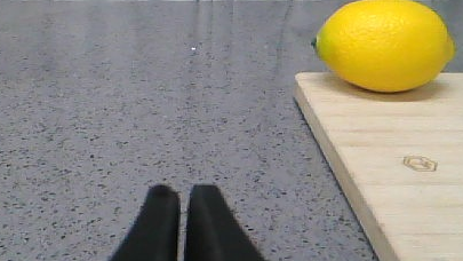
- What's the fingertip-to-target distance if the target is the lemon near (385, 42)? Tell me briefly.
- 28.1 cm in a straight line.
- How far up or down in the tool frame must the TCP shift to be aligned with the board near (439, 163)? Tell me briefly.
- Shift 8.4 cm down.
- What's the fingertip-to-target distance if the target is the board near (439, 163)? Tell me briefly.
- 23.2 cm in a straight line.
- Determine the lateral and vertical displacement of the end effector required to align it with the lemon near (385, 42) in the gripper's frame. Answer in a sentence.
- It's 13.2 cm to the right and 4.2 cm down in the gripper's frame.
